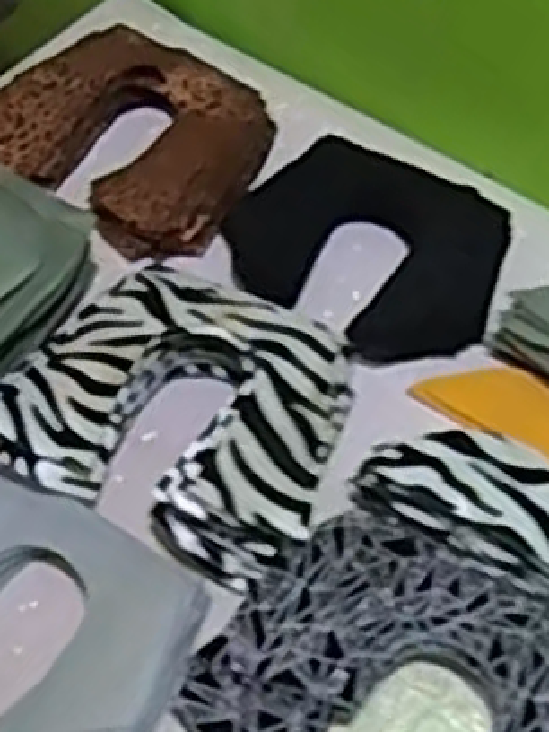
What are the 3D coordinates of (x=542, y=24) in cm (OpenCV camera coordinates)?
(14.4, -18.4, 66.4)

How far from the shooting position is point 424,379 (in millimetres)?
671

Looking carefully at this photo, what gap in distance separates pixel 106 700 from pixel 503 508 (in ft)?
0.669

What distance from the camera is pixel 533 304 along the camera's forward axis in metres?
0.664

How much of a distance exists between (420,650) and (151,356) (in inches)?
7.99

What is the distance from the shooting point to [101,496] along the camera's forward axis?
645 mm

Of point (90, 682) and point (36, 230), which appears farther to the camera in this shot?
point (36, 230)

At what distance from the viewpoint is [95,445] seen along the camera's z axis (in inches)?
23.86

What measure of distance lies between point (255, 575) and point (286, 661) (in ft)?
0.144

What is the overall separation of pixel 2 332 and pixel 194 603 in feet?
0.573

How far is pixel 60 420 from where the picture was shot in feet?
2.004

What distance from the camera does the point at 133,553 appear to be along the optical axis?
57.5cm

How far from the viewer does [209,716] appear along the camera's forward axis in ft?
1.821

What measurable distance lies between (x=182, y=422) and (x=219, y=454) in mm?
82

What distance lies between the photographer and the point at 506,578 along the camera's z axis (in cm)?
57.5

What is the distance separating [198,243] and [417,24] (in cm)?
18.3

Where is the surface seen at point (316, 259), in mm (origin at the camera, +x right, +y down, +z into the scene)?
(25, -63, 726)

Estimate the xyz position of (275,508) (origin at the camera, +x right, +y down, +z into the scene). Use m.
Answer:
(0.000, 0.066, 0.579)

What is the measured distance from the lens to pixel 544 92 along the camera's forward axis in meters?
0.688
